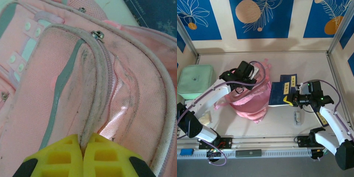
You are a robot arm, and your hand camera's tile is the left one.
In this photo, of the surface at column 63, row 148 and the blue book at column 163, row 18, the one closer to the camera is the surface at column 63, row 148.
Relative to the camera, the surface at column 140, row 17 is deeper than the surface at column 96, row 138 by 0.226 m.
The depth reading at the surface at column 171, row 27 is 0.298 m.
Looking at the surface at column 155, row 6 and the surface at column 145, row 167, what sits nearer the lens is the surface at column 145, row 167.
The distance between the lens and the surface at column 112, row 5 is 0.324 m.
